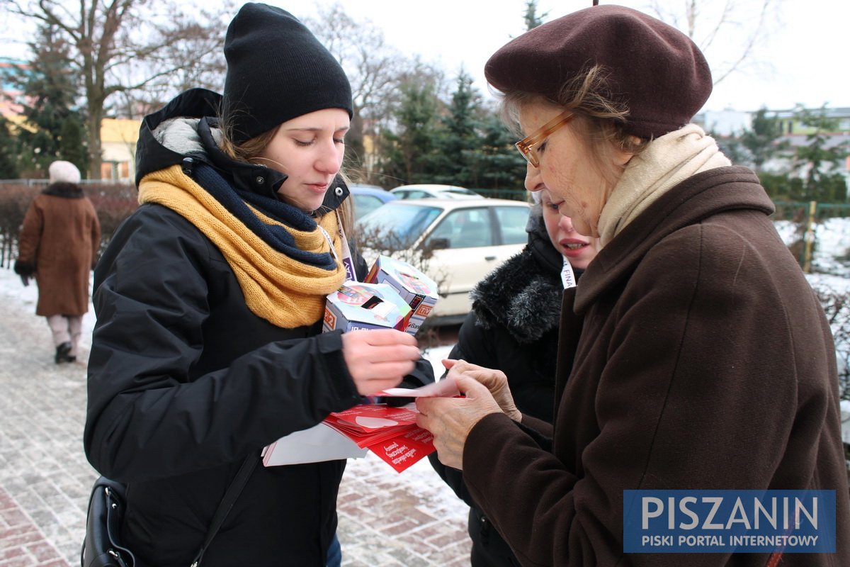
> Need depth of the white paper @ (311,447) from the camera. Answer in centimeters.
The white paper @ (311,447) appears at a camera distance of 189.6 cm.
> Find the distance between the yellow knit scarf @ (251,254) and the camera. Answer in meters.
The estimated depth of the yellow knit scarf @ (251,254) from the camera is 1.834 m.
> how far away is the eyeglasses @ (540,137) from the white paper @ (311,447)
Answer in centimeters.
Going straight from the white paper @ (311,447) to the eyeglasses @ (540,137) covers 69.5 cm.
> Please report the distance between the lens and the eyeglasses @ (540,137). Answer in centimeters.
Relative to the camera, the eyeglasses @ (540,137) sits at a depth of 175.7 cm.
